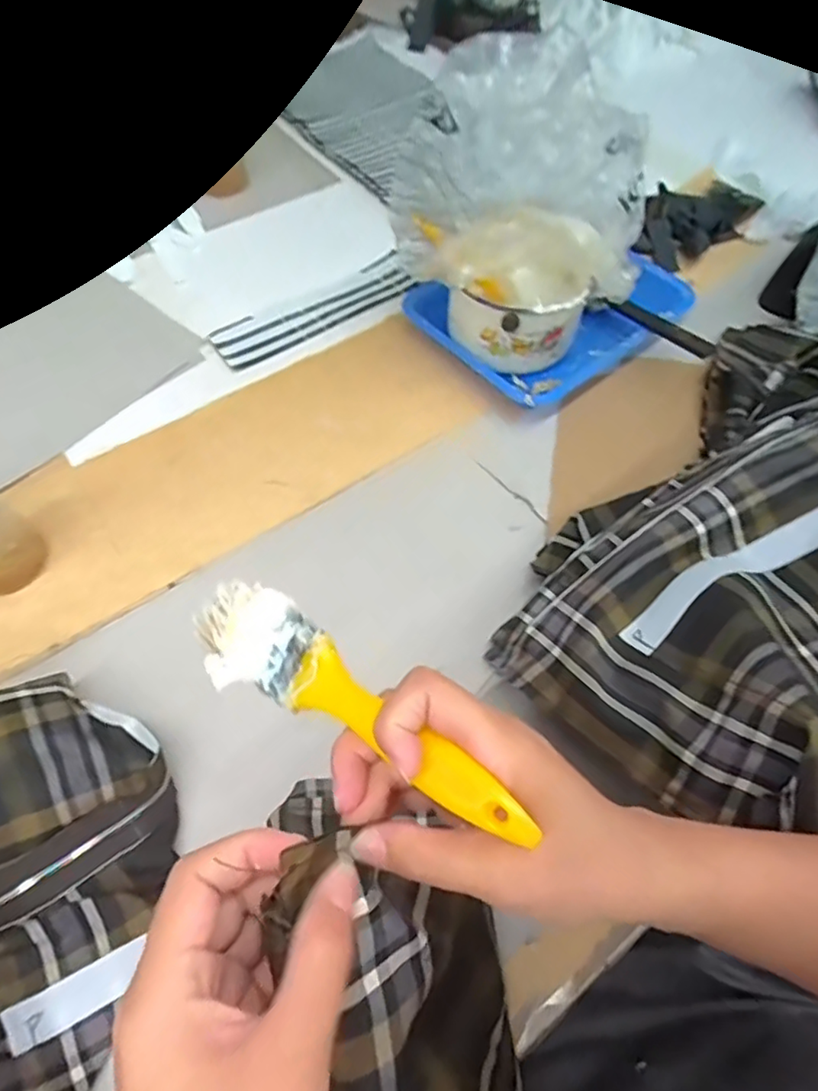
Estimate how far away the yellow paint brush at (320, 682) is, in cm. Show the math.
Opposite edges: (204, 649), (540, 830)
True span parallel to the image plane ≈ 15.5 cm
Span in the image = √((540 - 204)² + (830 - 649)²) = 382 px
Focal length ≈ 600 px
Distance from the camera = focal length · true span / span in the image = 600 · 15.5 / 382 = 24.3 cm
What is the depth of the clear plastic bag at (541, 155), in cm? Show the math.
Opposite edges: (457, 46), (625, 297)
True span parallel to the image plane ≈ 27.7 cm
Span in the image = √((625 - 457)² + (297 - 46)²) = 302 px
Distance from the camera = focal length · true span / span in the image = 600 · 27.7 / 302 = 55.0 cm
